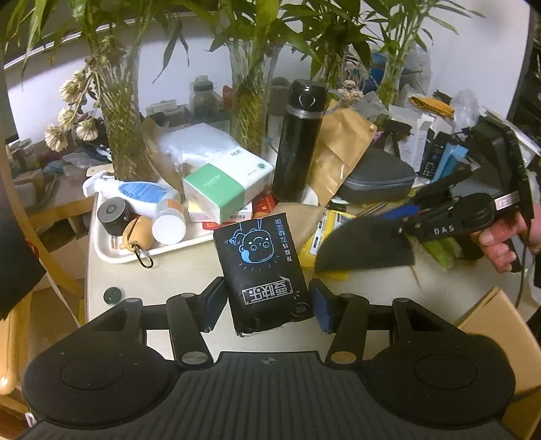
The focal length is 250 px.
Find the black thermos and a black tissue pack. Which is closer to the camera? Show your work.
Black thermos: pixel (298, 141), depth ≈ 39.0 cm
Black tissue pack: pixel (264, 270), depth ≈ 14.4 cm
Compare the depths: 14.4 < 39.0
Closer: black tissue pack
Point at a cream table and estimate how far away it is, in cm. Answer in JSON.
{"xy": [162, 281], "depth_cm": 34.2}
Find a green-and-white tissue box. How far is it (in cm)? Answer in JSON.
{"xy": [226, 183], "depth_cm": 38.3}
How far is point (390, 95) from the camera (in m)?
0.62
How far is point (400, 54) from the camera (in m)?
0.52
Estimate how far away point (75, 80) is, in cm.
17.0
